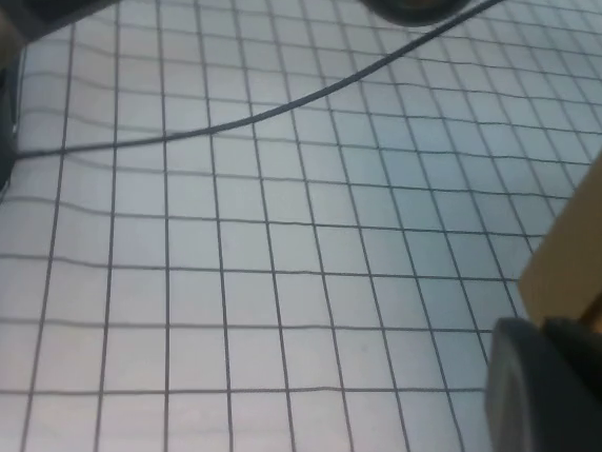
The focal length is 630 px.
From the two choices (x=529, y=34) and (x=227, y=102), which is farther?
(x=529, y=34)

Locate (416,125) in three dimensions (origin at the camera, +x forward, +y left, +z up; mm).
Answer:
(648, -116, 101)

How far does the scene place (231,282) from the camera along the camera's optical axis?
1.553ft

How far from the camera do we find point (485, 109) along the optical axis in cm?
69.6

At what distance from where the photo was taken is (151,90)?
0.58 meters

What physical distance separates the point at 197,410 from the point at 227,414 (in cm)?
2.0

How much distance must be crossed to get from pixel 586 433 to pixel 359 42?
679mm

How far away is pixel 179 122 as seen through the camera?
565 millimetres

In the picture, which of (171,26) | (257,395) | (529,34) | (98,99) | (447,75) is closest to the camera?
(257,395)

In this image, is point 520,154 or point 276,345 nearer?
point 276,345

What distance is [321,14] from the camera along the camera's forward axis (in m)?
0.73

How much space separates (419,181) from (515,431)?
1.665 ft

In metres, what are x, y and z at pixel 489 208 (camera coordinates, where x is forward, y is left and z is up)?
(0.599, -0.176, 0.017)

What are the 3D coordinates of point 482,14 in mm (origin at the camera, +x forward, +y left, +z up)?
(820, -229, 268)

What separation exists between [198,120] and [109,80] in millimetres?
87

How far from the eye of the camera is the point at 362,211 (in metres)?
0.55

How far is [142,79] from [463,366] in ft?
1.23

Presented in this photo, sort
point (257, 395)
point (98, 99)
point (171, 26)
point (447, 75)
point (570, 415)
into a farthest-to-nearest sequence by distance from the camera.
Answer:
1. point (447, 75)
2. point (171, 26)
3. point (98, 99)
4. point (257, 395)
5. point (570, 415)

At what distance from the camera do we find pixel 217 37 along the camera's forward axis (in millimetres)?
655

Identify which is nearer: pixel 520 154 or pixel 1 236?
pixel 1 236

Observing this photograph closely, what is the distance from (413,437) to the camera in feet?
1.42

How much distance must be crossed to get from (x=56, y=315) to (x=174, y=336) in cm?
7.8

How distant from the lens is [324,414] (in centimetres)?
42.5
